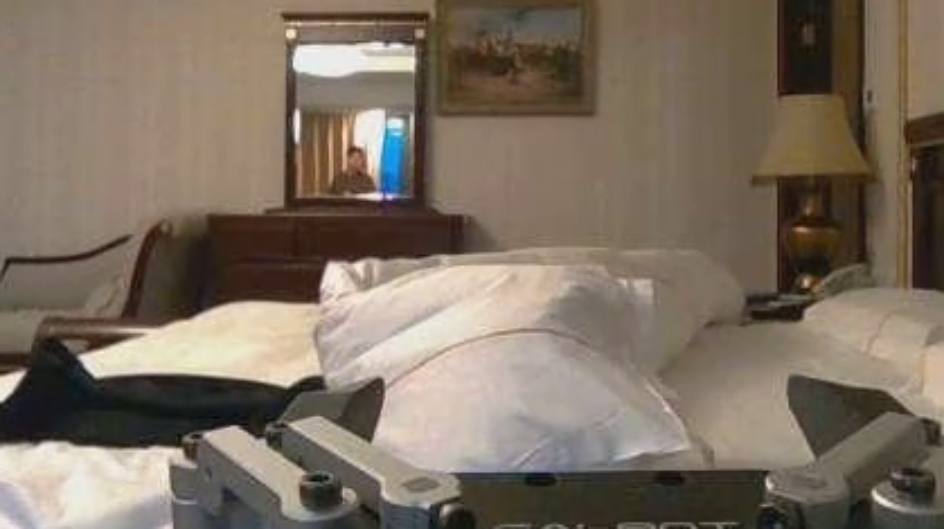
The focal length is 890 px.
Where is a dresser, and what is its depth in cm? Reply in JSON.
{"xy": [269, 257], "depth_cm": 378.4}
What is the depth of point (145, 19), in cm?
423.8
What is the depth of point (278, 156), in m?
4.226
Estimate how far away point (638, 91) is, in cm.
424.8
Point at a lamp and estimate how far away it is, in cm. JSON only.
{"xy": [809, 147], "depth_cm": 292.4}
